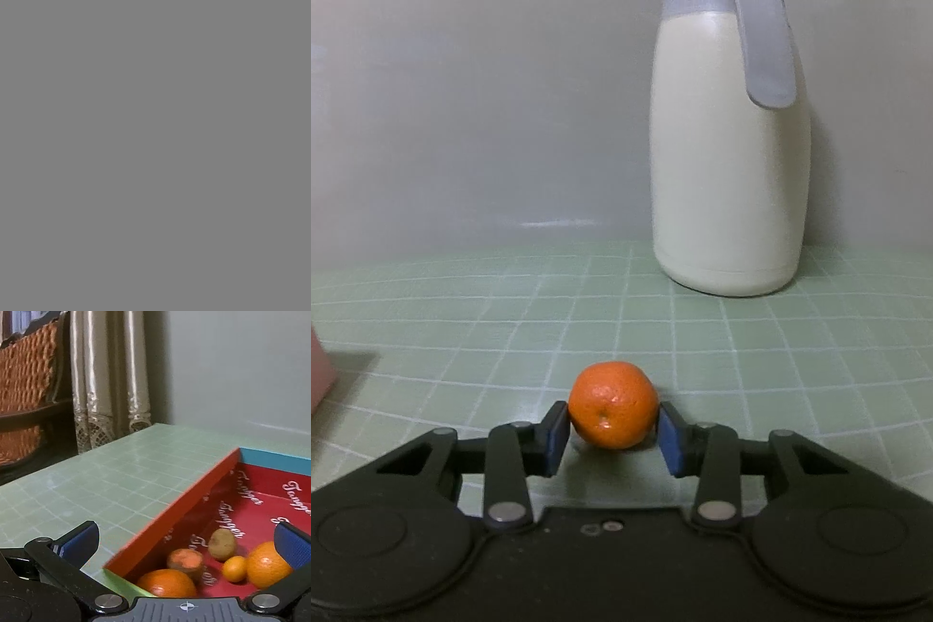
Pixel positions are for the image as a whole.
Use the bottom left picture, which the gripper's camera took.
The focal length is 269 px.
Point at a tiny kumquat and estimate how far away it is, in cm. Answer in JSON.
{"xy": [234, 569], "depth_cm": 18.5}
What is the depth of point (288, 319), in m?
0.454
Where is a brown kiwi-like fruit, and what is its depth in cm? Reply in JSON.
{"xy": [222, 544], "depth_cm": 20.8}
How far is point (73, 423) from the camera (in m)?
0.711
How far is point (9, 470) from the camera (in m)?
0.631
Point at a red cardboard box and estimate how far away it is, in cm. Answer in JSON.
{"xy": [177, 509], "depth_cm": 20.8}
